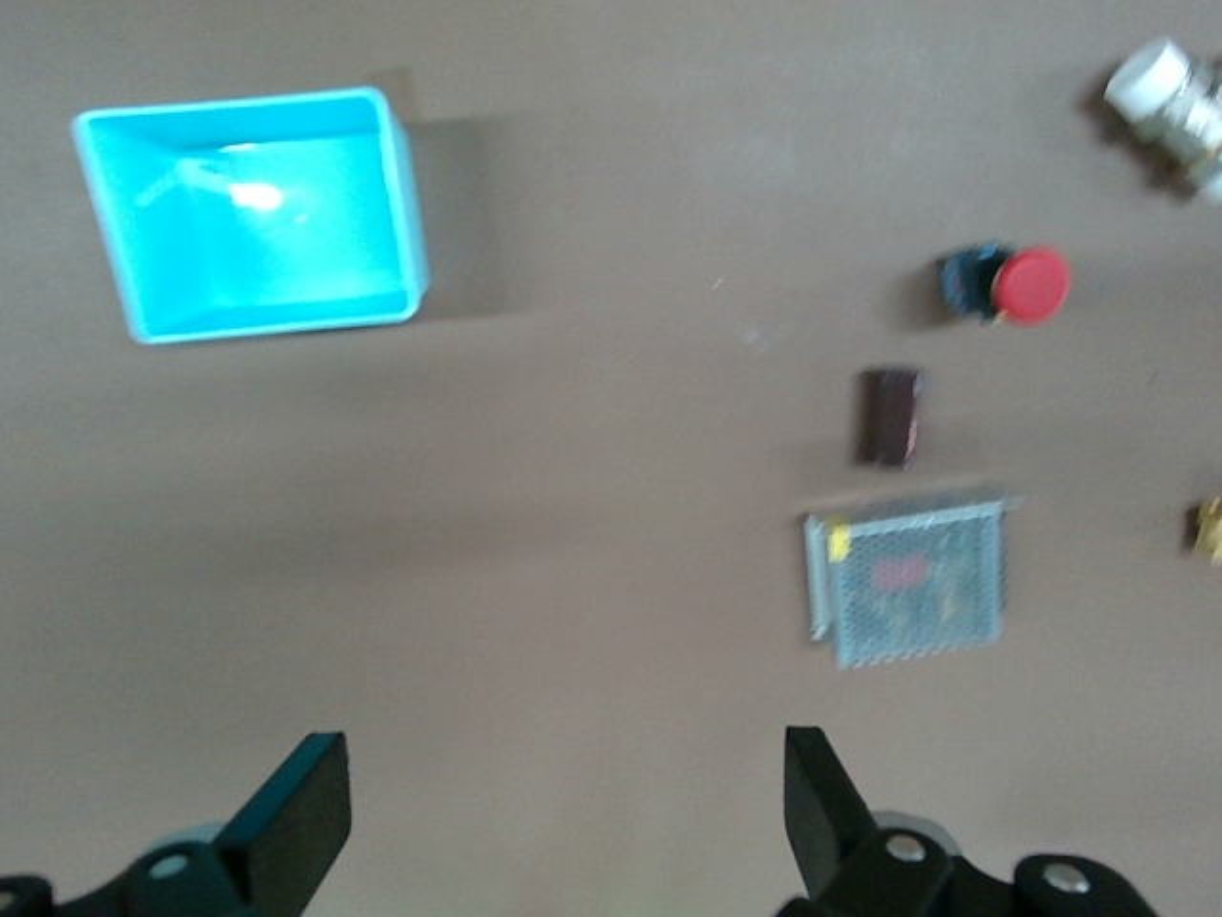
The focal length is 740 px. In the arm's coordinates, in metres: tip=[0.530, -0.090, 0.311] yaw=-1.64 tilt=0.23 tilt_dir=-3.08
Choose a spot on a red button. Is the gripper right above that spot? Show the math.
Red button: pixel (1033, 281)
Going straight down, the gripper lands at: (583, 407)
Gap right in the image ≈ 0.238 m
Gap up in the image ≈ 0.078 m
Image right, in the arm's axes = (cos(yaw), sin(yaw)) = (cos(-1.64), sin(-1.64)) = (-0.069, -0.998)
Image up, in the arm's axes = (-sin(yaw), cos(yaw)) = (0.998, -0.069)
Move = gap right × image right + gap up × image up = 0.238 × (-0.069, -0.998) + 0.078 × (0.998, -0.069) = (0.061, -0.243) m
New position = tip + move = (0.530, -0.090) + (0.061, -0.243) = (0.591, -0.333) m
Length of the move = √(0.061² + (-0.243)²) = 0.251 m
Lined up (within 0.02 m)? 0.251 ≥ 0.02, so no
